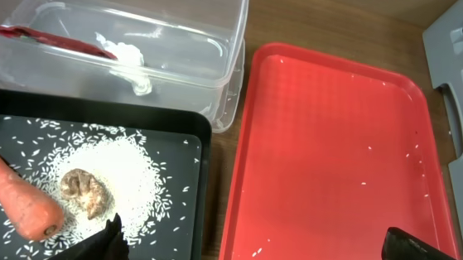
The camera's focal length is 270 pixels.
Is the carrot to the gripper's left or to its right?
A. left
B. right
=> A.
What's the range from the camera to the black tray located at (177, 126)?
A. 33cm
B. 69cm
=> A.
So how far away from us is the carrot in this picture?
A. 5cm
B. 24cm
C. 14cm
D. 8cm
=> B.
How far across, left or right, is the black tray from the jaws?
A. right by 9cm
B. left by 9cm
=> B.
